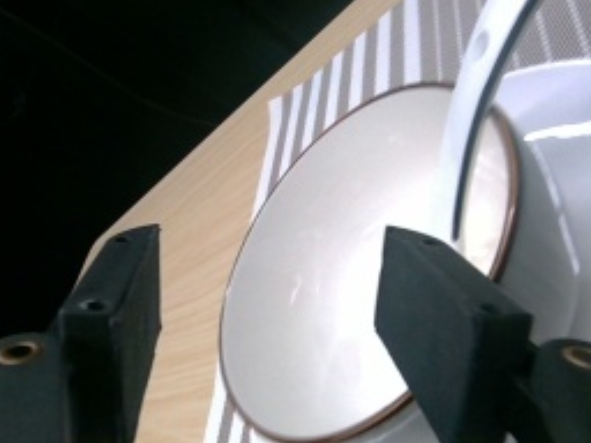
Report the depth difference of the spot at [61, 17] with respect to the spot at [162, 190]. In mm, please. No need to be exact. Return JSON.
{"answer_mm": 746}
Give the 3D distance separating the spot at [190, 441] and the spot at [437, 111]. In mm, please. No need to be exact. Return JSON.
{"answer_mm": 238}
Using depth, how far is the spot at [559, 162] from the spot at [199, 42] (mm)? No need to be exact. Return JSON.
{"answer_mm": 1430}
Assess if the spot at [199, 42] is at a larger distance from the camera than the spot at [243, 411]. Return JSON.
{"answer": true}
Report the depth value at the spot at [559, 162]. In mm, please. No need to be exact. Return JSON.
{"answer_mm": 194}
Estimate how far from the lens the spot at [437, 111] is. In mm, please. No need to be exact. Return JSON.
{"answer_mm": 158}
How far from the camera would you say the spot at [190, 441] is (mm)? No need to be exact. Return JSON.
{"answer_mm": 294}
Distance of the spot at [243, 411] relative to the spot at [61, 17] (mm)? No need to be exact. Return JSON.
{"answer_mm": 1515}
